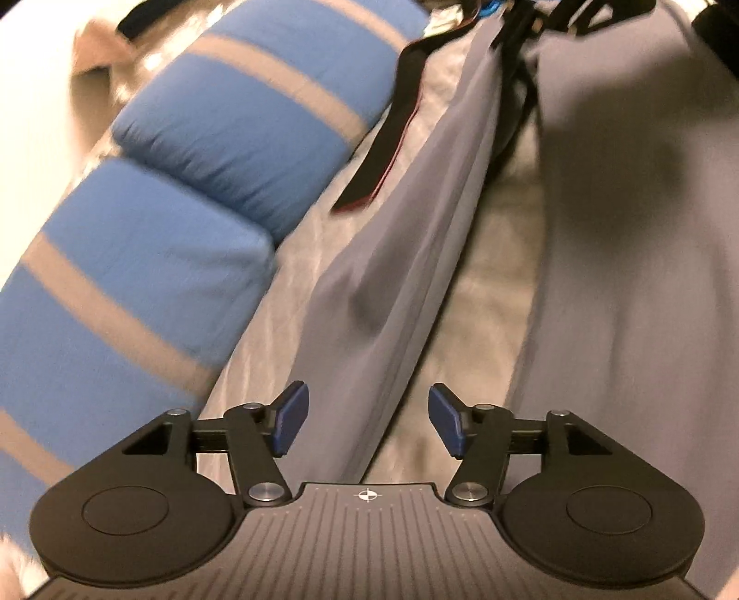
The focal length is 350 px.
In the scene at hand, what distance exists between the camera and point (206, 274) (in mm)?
360

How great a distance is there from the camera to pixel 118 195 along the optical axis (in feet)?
1.08

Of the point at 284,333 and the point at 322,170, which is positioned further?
the point at 322,170

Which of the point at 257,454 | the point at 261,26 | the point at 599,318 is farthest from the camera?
the point at 261,26

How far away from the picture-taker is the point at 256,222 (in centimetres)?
41.9

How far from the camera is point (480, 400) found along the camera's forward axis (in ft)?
0.56

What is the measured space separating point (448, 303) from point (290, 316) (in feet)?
0.58

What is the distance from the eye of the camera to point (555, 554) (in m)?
0.04

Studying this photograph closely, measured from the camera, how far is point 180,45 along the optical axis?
40.7 cm

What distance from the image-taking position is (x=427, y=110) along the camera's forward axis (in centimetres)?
39.4

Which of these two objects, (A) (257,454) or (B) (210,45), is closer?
(A) (257,454)

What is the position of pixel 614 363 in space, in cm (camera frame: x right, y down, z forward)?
(10.9, 2.4, 12.1)

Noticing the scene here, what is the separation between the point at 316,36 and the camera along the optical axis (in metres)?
0.40

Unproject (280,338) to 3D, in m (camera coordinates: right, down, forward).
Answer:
(-0.085, 0.029, 0.333)

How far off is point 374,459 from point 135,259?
332 millimetres

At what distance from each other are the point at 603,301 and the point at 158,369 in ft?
1.33

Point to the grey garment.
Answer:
(407,259)

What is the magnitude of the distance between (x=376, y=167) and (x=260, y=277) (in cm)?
19.0
